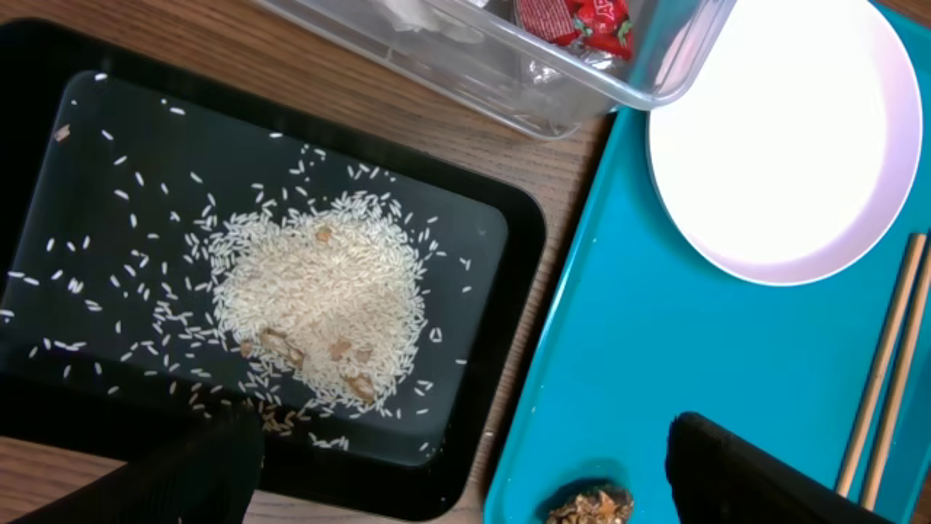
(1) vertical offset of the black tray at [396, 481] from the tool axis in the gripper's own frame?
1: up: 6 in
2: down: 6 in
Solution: 2: down: 6 in
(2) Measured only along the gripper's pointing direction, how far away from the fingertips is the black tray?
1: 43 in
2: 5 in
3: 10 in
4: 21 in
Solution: 2: 5 in
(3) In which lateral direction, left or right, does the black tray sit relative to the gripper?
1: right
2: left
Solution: 2: left
